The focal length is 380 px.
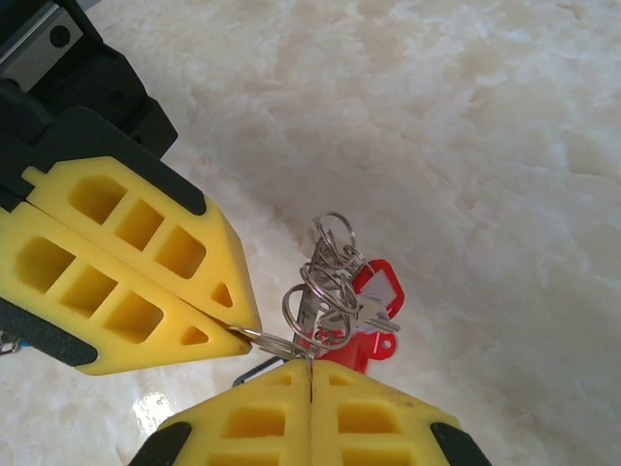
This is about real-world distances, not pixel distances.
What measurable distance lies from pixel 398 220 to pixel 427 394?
119 millimetres

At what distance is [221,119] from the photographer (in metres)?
0.367

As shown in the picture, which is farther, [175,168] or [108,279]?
[175,168]

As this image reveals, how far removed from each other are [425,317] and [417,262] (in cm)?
3.9

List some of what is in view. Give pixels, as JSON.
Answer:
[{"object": "red-tagged key", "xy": [376, 296]}]

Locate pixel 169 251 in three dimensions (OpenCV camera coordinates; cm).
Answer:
(-3.6, 0.4, 9.6)

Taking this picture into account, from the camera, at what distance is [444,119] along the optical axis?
311 millimetres

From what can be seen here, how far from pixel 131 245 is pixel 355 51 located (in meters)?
0.344

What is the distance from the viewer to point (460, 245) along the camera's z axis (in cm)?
26.2

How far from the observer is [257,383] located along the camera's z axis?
78 mm

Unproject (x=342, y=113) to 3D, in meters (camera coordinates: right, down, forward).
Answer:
(0.028, -0.110, 0.338)

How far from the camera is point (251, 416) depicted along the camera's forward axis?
2.83 inches

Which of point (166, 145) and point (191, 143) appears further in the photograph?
point (191, 143)

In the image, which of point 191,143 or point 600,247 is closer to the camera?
point 600,247

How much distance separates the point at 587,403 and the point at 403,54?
30.7cm

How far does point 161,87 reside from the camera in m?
0.410

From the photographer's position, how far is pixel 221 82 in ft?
1.285

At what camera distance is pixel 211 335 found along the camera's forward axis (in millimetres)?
95
